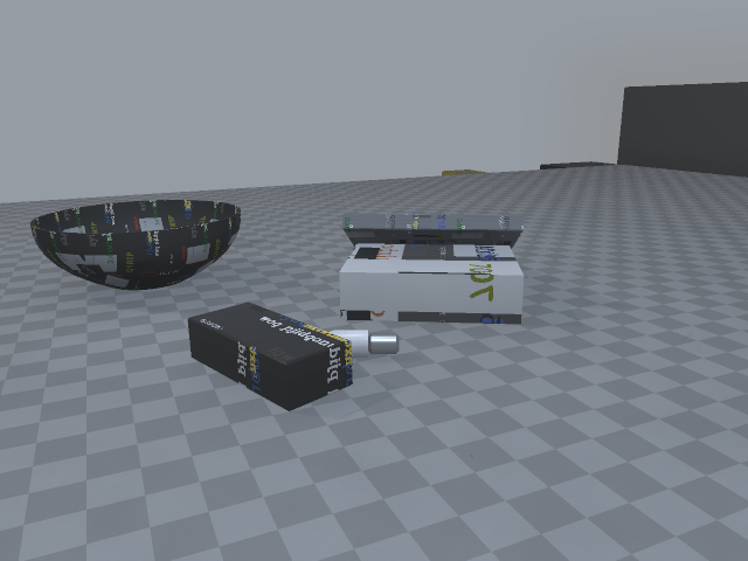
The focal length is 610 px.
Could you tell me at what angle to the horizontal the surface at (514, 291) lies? 90°
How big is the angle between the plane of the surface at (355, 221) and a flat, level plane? 66°
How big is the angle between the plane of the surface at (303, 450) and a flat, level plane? 0°
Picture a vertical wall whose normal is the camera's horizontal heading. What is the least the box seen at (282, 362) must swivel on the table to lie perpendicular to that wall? 44°
